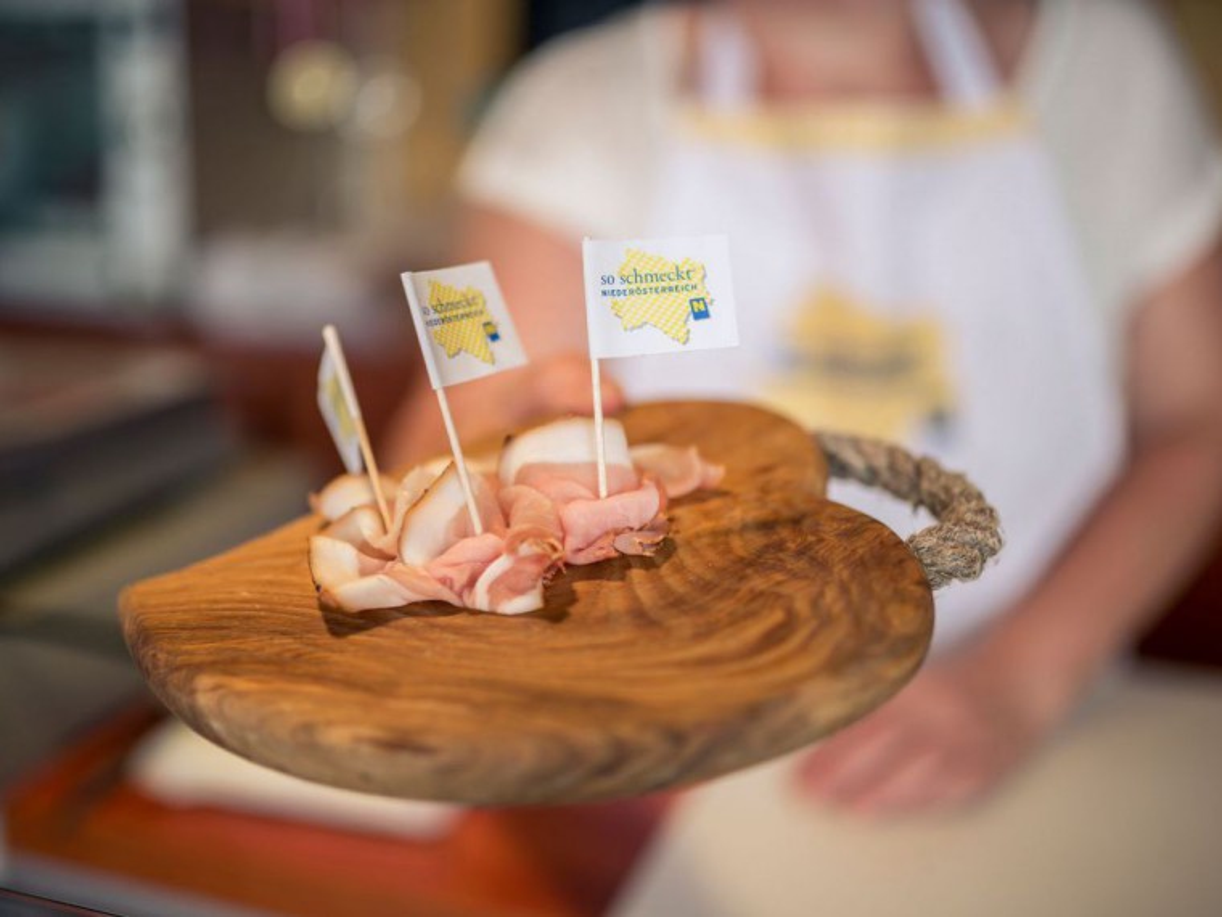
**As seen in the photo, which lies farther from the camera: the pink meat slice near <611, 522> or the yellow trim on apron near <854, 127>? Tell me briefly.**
The more distant is the yellow trim on apron.

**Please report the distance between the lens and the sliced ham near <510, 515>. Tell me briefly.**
Somewhere near 0.613 m.

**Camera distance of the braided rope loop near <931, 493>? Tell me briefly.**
The braided rope loop near <931, 493> sits about 0.619 m away.

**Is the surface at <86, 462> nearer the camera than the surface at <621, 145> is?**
yep

